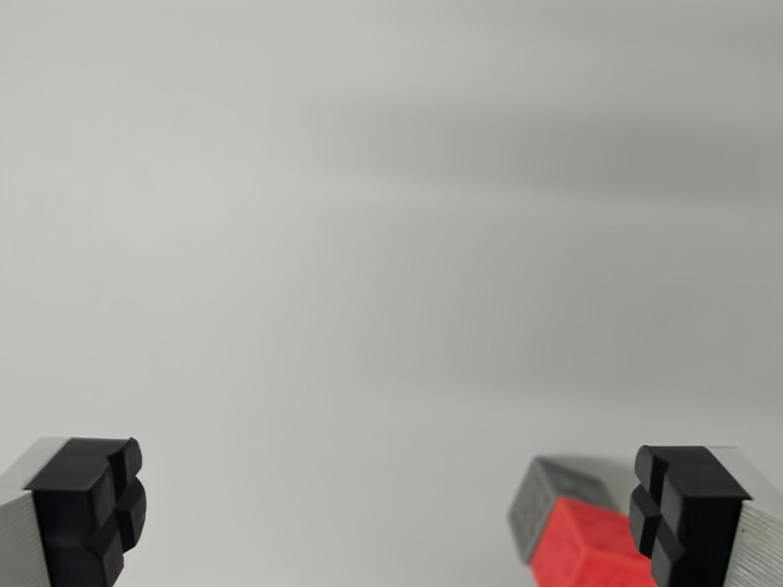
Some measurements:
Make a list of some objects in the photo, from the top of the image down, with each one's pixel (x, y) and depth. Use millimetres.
gray block: [545, 481], 432 mm
red block: [581, 544], 362 mm

